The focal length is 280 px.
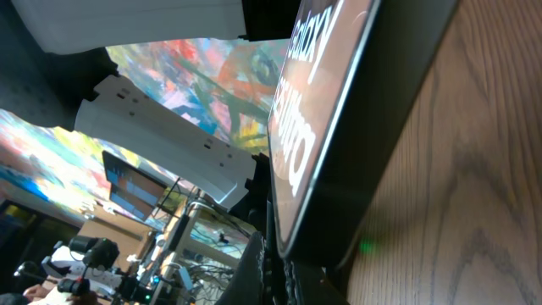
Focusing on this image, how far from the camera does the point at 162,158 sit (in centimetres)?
30.2

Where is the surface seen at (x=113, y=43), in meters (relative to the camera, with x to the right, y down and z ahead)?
(-0.127, -0.088, 0.222)

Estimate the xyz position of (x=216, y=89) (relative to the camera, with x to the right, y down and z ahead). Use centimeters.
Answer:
(-21.0, -24.9, 110.5)

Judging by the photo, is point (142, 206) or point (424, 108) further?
point (142, 206)

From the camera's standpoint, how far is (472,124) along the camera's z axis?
301mm

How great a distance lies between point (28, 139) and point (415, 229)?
291.0 cm

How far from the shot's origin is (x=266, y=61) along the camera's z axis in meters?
0.915

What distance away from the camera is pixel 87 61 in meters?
0.272

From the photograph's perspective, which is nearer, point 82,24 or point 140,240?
point 82,24

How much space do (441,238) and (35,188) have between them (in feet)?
15.220

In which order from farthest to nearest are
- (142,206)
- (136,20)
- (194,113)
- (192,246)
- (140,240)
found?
(140,240) > (142,206) > (192,246) > (194,113) > (136,20)

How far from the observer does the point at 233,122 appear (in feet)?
4.057

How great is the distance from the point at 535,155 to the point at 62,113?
1.396 ft

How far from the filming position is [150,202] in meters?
1.920

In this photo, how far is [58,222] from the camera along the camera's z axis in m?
4.277

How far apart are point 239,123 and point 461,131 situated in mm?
988

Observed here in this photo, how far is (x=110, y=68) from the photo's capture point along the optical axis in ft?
0.968

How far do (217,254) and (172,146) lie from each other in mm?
1515

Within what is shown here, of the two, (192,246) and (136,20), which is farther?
(192,246)

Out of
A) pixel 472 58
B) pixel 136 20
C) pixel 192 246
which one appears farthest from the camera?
pixel 192 246

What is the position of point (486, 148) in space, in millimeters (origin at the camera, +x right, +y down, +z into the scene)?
(219, -3, 273)

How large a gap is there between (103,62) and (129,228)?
3718mm

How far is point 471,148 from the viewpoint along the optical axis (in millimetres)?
288
